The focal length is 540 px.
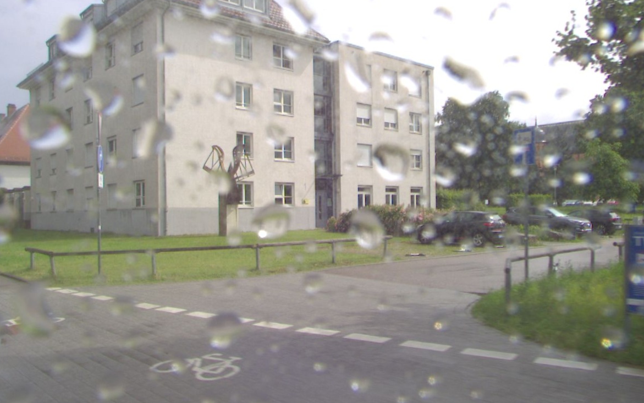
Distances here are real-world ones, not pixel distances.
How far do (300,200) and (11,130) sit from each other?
4393 centimetres

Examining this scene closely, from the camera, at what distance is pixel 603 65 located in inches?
377

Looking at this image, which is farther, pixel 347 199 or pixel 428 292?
pixel 347 199

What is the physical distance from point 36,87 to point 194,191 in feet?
79.1

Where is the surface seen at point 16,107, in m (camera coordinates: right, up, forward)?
(-38.59, 11.41, 67.55)

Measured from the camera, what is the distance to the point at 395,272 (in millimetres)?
13429

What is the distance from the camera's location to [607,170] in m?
35.5

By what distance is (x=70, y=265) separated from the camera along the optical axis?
1427 centimetres

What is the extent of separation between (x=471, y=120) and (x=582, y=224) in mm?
51468

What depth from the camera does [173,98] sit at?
1095 inches

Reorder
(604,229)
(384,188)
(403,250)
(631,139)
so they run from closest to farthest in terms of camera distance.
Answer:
(403,250) → (604,229) → (384,188) → (631,139)

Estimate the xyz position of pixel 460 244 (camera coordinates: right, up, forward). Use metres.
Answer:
(5.98, -1.80, 23.53)

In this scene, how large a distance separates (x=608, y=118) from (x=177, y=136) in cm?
5578

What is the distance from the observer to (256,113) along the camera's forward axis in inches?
1236

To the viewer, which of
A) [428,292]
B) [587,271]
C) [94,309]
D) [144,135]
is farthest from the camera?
[144,135]

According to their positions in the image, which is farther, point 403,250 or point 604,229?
point 604,229

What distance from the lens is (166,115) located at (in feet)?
90.1

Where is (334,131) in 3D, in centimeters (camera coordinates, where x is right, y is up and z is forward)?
(80, 450, 3640)

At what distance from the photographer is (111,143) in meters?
32.4

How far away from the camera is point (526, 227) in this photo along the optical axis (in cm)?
2756

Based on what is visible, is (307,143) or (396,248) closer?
(396,248)

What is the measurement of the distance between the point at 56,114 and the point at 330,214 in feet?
70.8

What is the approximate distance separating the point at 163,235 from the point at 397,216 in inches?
467
